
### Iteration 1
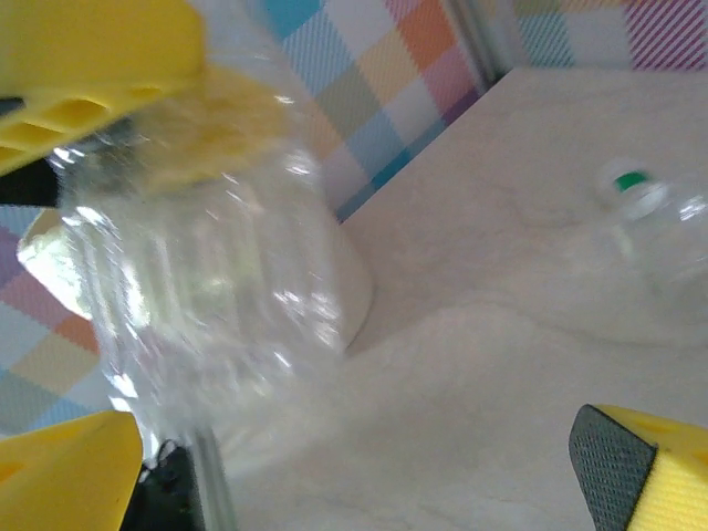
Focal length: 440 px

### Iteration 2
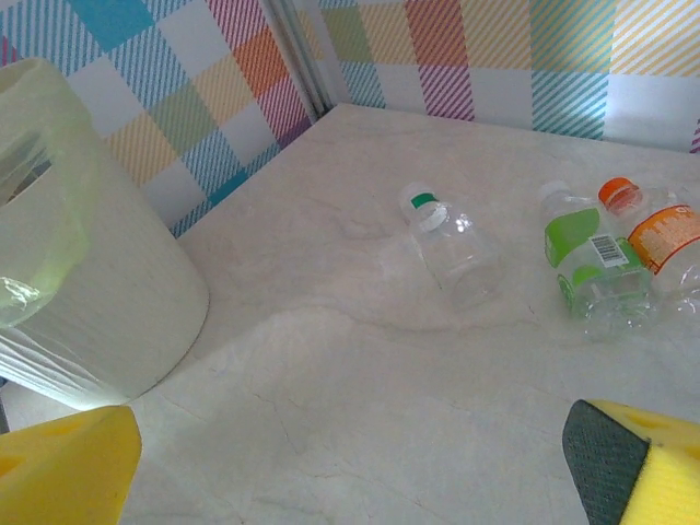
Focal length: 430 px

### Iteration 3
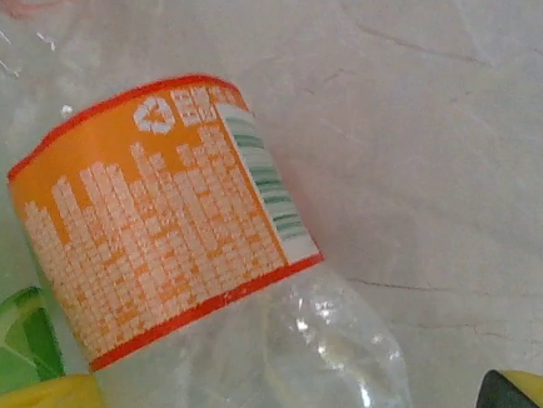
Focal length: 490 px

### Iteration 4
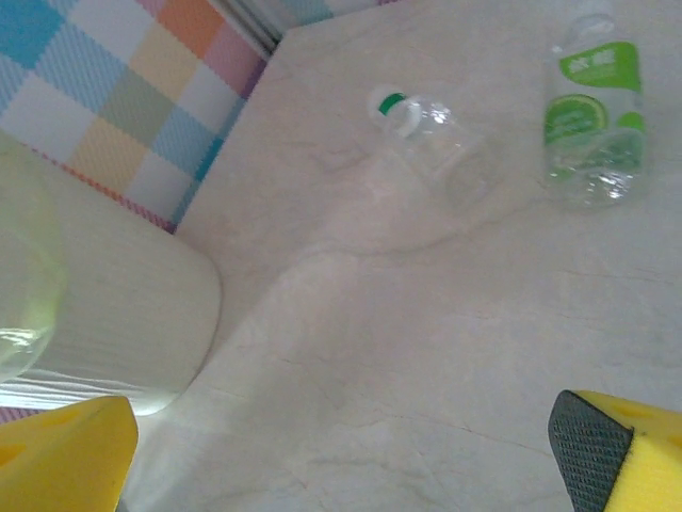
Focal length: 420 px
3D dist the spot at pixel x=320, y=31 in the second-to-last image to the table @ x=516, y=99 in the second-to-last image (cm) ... 5.6
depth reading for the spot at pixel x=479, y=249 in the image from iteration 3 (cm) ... 12.6
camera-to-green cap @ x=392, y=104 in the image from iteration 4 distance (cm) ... 40.0
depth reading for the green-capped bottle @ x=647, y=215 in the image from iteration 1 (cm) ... 40.0
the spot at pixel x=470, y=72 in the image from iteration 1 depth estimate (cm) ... 76.6
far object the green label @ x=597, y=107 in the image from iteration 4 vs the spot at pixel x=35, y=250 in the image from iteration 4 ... spot at pixel x=35, y=250 in the image from iteration 4
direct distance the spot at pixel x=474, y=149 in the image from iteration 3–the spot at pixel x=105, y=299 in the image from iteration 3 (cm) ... 9.9
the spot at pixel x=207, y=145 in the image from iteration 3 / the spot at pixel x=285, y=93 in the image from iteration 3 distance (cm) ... 5.4
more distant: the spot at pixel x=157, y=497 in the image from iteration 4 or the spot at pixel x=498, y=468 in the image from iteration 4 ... spot at pixel x=157, y=497 in the image from iteration 4
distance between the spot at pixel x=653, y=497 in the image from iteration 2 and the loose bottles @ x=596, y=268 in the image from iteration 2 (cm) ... 30.3
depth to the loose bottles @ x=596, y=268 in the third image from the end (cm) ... 33.1
